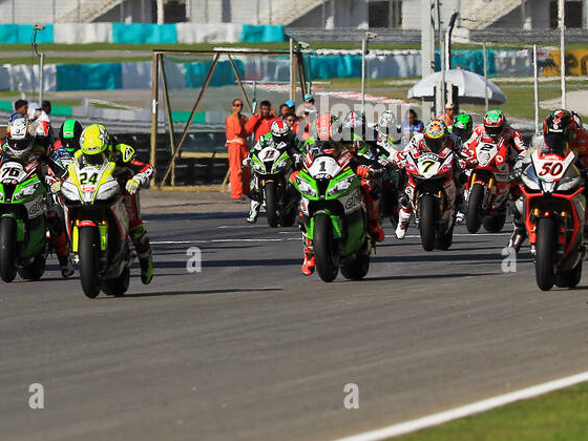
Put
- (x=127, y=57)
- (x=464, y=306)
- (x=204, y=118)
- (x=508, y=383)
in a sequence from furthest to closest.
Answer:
(x=127, y=57)
(x=204, y=118)
(x=464, y=306)
(x=508, y=383)

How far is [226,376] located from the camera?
10237mm

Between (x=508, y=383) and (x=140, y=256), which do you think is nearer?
(x=508, y=383)

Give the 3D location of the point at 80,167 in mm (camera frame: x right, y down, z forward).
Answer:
(-1643, -409, 14366)

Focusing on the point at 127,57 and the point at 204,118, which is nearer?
the point at 204,118

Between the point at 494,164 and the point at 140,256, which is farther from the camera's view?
the point at 494,164

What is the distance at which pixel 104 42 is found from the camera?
2689 inches

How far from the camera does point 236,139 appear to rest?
29786 mm

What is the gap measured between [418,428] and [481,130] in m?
12.8

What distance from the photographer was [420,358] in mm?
10912

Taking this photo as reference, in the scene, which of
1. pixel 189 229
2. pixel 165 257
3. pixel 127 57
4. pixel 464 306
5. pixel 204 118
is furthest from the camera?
pixel 127 57

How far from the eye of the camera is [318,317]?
13171 mm

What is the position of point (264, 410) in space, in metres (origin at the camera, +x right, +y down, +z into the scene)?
(-0.14, 0.92, 9.09)

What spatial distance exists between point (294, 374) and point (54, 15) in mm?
67305

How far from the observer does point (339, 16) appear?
77.8 metres

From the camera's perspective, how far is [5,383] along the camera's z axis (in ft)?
33.1

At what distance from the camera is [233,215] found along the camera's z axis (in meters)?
26.2

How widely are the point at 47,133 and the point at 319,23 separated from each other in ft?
203

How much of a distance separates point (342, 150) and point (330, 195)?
1.33ft

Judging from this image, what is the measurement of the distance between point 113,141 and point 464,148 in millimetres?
7236

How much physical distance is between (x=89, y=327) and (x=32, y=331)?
0.43 meters

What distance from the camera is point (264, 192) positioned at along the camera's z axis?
80.3 ft

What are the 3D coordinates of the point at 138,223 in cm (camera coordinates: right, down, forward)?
(-127, 2, 1517)
